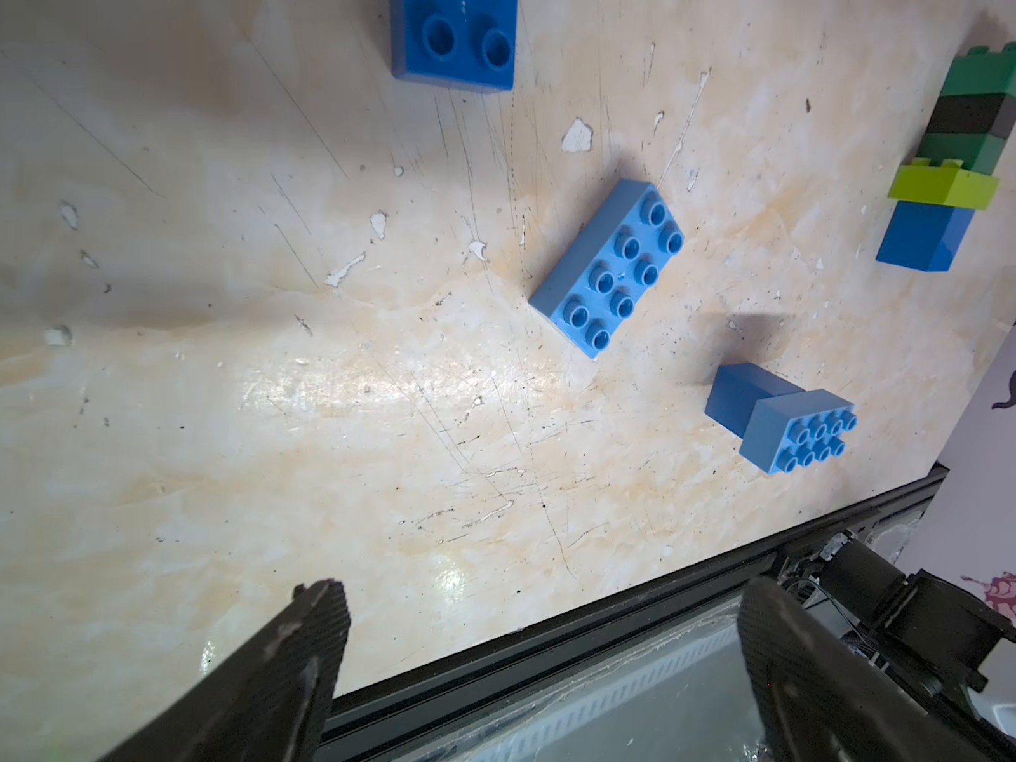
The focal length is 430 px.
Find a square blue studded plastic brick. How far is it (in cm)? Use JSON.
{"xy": [606, 271], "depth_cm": 16.4}
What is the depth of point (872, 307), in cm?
32.7
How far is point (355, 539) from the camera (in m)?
0.184
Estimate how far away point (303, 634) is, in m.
0.080
